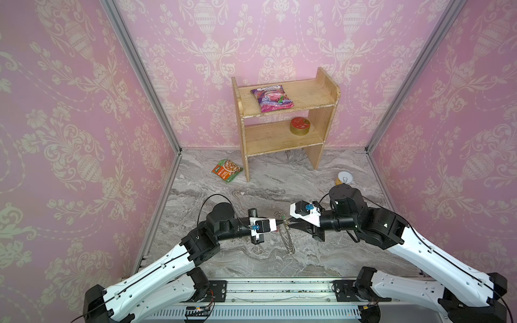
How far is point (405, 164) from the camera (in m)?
0.969
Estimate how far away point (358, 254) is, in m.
0.836
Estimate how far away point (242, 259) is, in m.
0.826
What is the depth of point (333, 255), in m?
0.835
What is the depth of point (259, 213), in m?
0.962
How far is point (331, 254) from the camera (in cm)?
83.5
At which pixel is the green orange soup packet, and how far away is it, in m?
(227, 170), 1.111 m
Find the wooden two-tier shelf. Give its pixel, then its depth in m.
(265, 139), 0.985 m
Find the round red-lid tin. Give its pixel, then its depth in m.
(299, 126), 0.986 m
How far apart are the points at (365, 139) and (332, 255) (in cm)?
75.3
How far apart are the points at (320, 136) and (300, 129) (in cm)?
10.3
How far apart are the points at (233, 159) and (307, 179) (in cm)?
44.1
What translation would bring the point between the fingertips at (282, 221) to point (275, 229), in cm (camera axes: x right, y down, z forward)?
-2.7, -0.9, -10.7
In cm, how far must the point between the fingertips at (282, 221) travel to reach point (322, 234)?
12.6
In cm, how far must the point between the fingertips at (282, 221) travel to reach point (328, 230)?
14.3
